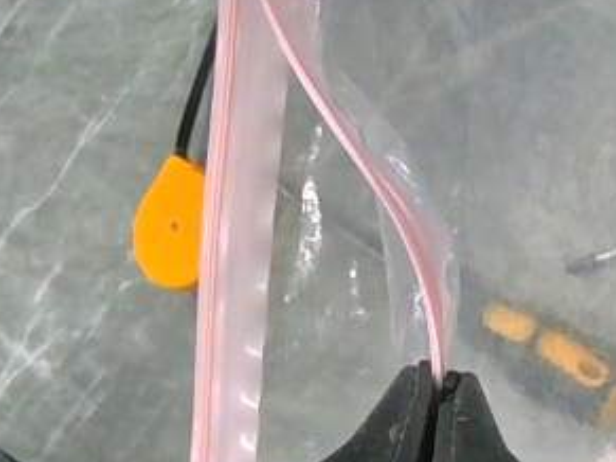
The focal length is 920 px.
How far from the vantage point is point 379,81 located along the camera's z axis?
0.42m

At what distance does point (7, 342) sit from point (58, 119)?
12.3cm

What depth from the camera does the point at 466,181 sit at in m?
0.38

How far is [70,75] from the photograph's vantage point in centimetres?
52.9

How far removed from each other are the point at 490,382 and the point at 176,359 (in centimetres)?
16.4

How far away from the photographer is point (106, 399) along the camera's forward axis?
1.563 feet

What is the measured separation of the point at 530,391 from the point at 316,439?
0.354 feet

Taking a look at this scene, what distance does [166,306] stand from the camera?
0.46 meters

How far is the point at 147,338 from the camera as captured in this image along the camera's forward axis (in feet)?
1.53

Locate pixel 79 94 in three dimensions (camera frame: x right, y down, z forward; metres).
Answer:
(-0.119, -0.072, 0.524)

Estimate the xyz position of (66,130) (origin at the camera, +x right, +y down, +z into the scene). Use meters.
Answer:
(-0.126, -0.053, 0.525)

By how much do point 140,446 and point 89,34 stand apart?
222 mm

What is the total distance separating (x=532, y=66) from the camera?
37.0cm

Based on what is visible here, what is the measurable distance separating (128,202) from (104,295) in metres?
0.05

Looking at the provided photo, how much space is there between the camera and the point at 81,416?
0.48 metres

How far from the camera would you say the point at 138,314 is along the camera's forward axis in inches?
18.61

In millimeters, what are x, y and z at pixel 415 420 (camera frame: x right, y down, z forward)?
(14, 24, 115)
